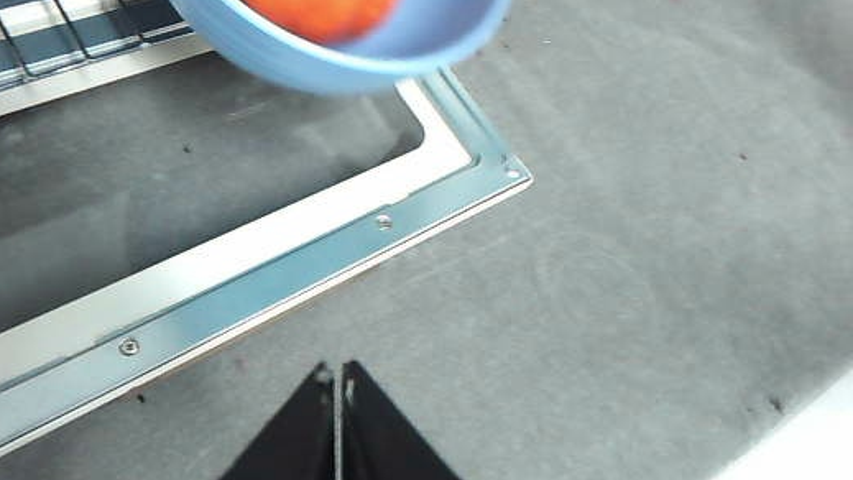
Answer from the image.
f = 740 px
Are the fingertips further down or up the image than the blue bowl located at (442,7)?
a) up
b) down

b

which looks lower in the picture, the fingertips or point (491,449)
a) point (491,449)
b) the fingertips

a

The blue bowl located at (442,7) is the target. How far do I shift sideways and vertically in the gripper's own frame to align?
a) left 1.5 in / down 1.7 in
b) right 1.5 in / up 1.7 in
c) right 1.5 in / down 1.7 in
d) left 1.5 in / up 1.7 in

b

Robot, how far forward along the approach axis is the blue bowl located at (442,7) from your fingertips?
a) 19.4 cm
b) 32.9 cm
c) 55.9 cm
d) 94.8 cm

a

